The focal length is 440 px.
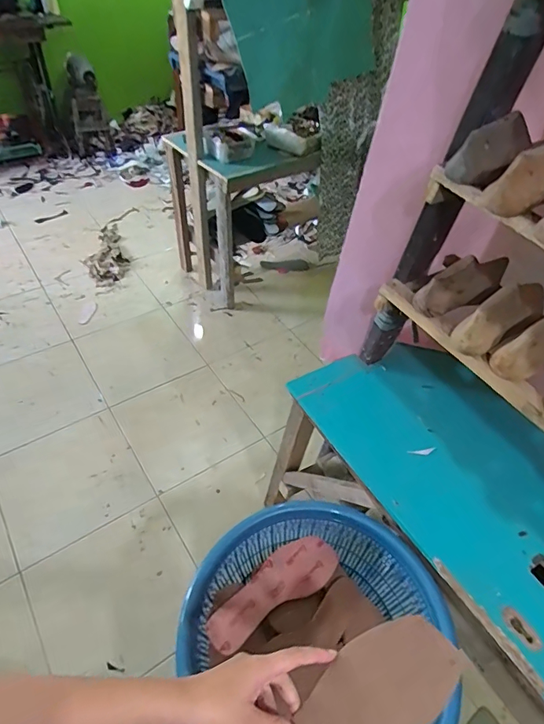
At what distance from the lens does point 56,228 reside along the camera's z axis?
224.0cm

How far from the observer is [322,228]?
74.65 inches

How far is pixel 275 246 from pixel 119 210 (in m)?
0.872

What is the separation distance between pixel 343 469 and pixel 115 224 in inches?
71.18

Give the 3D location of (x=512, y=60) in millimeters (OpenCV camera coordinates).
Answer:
(296, -371, 544)

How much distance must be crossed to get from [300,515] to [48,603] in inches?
31.81

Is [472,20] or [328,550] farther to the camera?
[328,550]

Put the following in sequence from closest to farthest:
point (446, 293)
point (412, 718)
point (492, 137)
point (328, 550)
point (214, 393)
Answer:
point (412, 718)
point (492, 137)
point (446, 293)
point (328, 550)
point (214, 393)

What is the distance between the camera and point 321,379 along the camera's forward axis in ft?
2.999

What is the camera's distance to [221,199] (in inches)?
62.25

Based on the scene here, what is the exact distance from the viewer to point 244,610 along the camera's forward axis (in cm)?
67.8

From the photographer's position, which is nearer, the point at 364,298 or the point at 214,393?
the point at 364,298

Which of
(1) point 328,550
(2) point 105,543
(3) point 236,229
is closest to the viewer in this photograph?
(1) point 328,550

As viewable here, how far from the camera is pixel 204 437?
4.853ft

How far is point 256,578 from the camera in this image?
71.3 cm

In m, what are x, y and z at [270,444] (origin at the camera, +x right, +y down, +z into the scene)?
(-0.006, 0.272, 1.451)

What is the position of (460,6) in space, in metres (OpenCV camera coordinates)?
(0.230, -0.435, 0.540)

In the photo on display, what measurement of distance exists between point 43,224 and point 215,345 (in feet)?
3.899

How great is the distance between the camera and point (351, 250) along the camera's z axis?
2.623 ft

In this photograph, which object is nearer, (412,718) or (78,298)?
(412,718)

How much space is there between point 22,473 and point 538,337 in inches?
56.23

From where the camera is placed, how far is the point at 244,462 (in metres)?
1.416

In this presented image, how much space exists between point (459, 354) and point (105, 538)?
3.558ft
